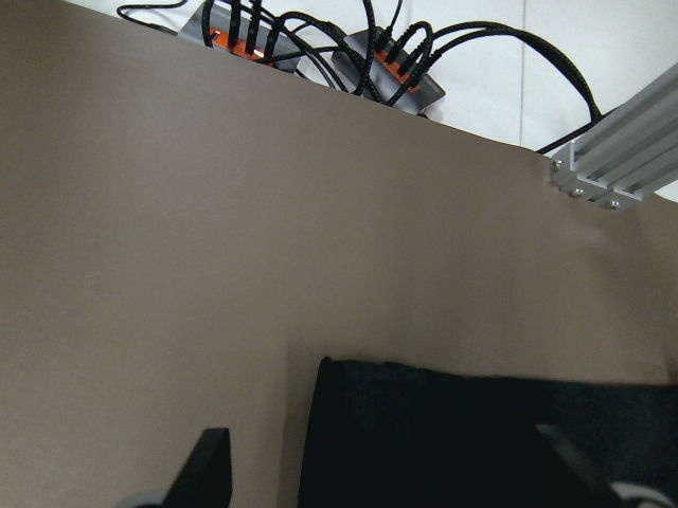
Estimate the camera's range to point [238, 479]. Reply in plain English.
About 252 mm.
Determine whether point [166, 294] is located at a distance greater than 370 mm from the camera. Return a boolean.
False
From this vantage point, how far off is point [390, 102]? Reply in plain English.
Estimated at 400 mm.
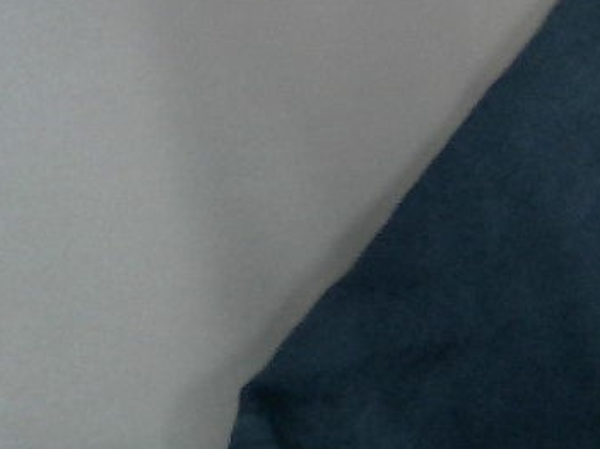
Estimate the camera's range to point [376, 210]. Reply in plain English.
About 189 mm.
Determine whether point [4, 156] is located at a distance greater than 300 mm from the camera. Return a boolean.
False
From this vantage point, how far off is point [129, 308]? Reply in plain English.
Estimated at 169 mm.
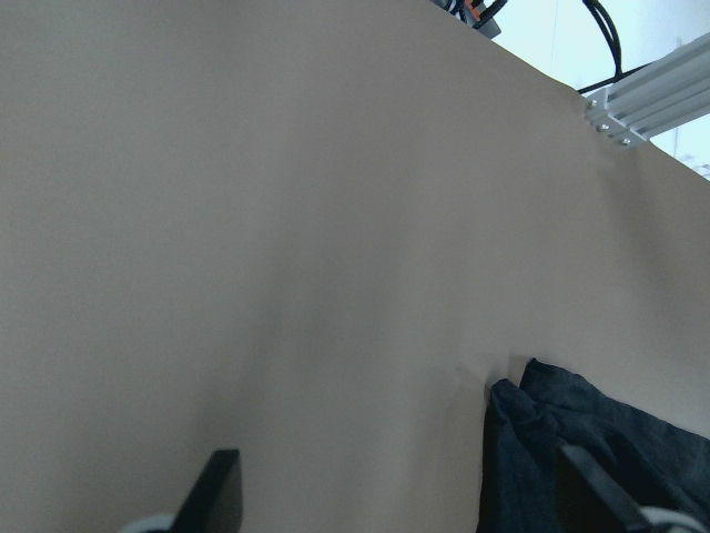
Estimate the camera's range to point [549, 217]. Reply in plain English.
About 471 mm.
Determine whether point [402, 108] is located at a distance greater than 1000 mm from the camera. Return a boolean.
False
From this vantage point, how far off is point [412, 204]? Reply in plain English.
Estimated at 400 mm.
